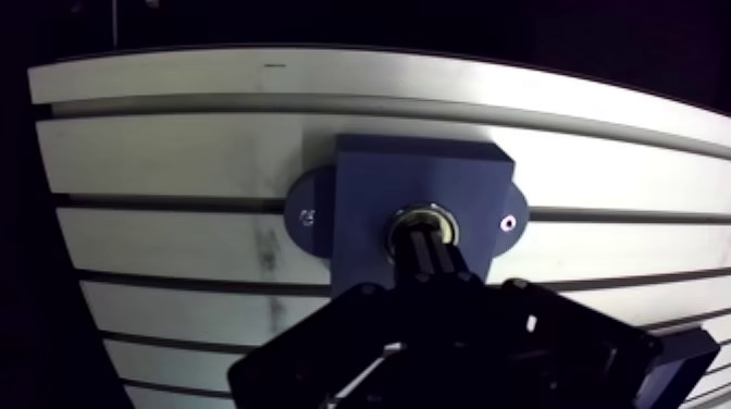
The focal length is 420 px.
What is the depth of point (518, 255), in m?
0.217
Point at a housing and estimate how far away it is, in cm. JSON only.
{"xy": [375, 178], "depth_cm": 16.6}
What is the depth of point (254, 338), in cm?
23.7
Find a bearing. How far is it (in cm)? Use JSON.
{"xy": [441, 217], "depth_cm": 17.2}
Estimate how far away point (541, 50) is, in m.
0.170
